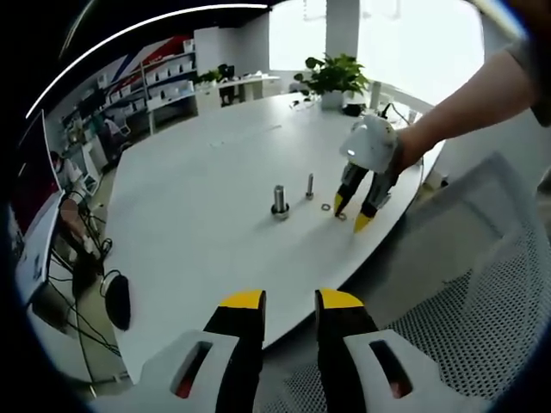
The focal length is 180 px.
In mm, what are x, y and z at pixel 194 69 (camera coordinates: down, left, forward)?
(-3712, 2474, 3259)

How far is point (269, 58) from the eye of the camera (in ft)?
10.15

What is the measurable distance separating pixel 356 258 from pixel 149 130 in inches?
203.59

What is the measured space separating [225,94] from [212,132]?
3411mm

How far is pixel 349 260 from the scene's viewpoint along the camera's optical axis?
0.30 metres

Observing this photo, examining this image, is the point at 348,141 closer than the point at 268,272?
Yes

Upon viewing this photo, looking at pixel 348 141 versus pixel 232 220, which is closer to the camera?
pixel 348 141

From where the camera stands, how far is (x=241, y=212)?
375 millimetres

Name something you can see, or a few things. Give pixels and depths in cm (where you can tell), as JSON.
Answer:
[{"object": "black mouse", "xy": [118, 299]}, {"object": "large threaded stud", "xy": [280, 200], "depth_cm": 33.6}, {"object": "smaller bolt", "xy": [310, 185], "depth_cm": 38.0}]

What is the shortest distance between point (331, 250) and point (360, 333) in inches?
10.16

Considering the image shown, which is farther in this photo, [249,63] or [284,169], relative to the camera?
[249,63]

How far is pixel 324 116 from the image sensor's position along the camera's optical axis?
84.0cm

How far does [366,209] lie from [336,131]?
1.673 ft

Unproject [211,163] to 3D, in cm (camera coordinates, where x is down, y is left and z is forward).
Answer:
(-14.6, 23.9, 52.2)

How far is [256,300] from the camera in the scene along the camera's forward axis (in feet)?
0.30

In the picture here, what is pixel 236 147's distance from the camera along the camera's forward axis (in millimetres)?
587

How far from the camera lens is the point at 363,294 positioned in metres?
0.25

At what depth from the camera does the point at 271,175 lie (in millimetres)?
467
